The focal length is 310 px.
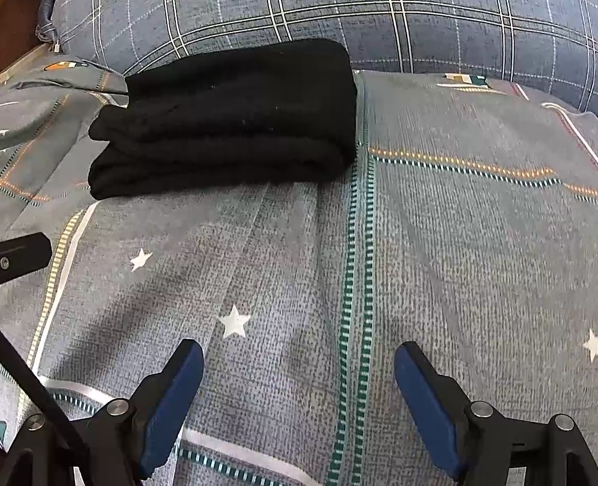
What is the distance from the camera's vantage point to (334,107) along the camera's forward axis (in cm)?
18.0

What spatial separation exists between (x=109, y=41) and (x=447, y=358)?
24.44 inches

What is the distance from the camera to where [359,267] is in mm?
156

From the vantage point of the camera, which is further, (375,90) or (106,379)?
(375,90)

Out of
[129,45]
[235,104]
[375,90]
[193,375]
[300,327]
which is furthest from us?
[129,45]

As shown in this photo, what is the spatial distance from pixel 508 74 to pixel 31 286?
612mm

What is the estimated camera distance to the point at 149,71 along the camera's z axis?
0.768 feet

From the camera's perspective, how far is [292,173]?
0.19m

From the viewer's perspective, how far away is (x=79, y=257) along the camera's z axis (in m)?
0.20

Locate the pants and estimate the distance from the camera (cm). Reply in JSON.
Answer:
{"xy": [227, 118], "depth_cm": 18.3}

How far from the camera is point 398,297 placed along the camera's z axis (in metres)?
0.14

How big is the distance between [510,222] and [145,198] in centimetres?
25.7

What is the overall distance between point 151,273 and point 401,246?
144mm

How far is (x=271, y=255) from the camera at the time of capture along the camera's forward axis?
0.17 meters

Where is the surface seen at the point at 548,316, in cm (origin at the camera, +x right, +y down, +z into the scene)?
(13.0, 3.6, 12.1)

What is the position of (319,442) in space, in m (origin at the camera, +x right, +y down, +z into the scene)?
(0.008, 0.081, 0.110)

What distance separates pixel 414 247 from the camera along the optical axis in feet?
0.51
